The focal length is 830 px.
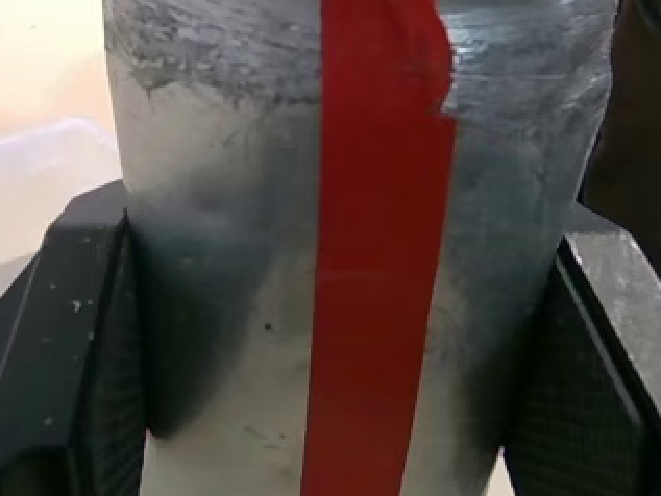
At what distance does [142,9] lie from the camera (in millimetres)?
64

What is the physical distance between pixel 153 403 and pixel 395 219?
36 mm

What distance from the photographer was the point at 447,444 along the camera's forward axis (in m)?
0.081

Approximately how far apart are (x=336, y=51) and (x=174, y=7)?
0.045 ft

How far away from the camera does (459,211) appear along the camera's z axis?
0.065 meters

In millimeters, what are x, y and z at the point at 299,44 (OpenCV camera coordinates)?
(-2, -15, 59)

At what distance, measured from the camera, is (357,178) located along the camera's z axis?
6.3 centimetres

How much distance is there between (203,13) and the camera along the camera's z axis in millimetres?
61

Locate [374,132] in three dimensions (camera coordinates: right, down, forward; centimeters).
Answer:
(0.3, -0.9, 6.1)

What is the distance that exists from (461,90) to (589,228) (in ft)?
0.089

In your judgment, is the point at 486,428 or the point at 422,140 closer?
the point at 422,140

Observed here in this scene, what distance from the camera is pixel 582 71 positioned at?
66mm

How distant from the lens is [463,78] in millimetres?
61

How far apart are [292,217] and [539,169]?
2.0 centimetres

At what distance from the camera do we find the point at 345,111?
60mm

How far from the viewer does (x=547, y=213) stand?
7.1 cm

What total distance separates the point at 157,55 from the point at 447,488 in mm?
51

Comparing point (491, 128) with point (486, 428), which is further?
point (486, 428)

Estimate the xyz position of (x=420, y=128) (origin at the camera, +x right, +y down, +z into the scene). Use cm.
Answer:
(0.7, -0.9, 6.1)

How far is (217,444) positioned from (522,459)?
1.20 inches
